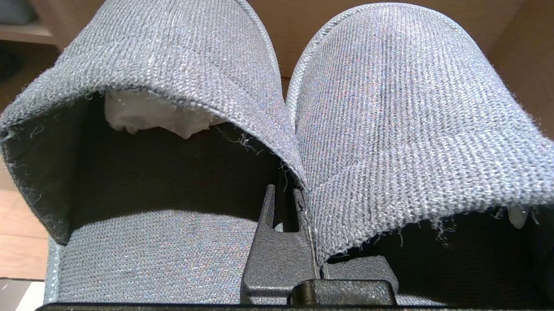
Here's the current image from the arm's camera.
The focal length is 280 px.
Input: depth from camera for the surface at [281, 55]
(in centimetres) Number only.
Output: 109.6
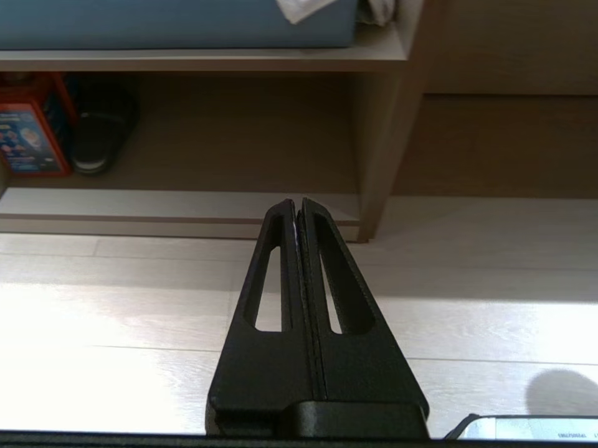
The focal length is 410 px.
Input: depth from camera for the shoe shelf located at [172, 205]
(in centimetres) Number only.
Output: 84.2
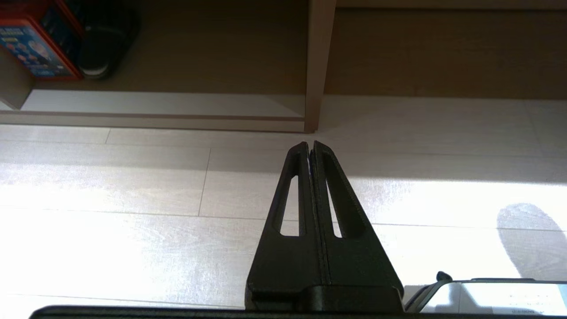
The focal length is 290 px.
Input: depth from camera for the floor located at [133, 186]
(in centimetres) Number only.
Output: 76.7
